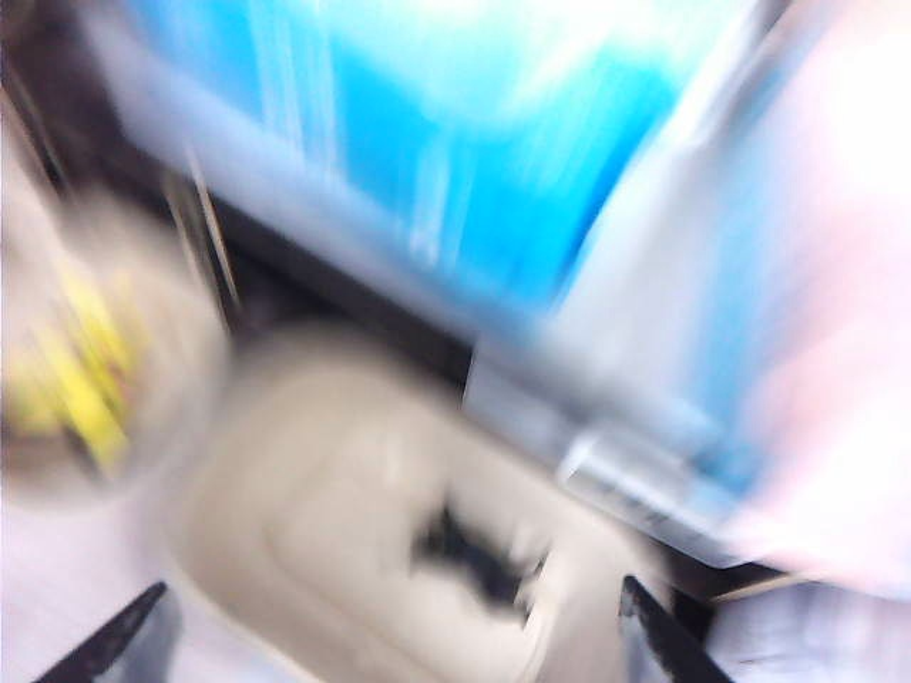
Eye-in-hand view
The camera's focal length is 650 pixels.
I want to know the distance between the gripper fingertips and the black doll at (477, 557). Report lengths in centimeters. I'd put it at 19.9 cm.
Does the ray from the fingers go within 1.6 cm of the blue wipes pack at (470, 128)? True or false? false
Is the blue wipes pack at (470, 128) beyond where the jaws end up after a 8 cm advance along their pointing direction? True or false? true
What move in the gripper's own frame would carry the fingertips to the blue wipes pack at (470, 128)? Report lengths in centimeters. Go 0.8 cm right, 3.6 cm up and 13.0 cm forward.
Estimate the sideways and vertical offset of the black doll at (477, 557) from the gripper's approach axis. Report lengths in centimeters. In the end effector's frame, pointing the fingers straight at the black doll at (477, 557) calls for a shift of 1.2 cm right and 14.9 cm down.
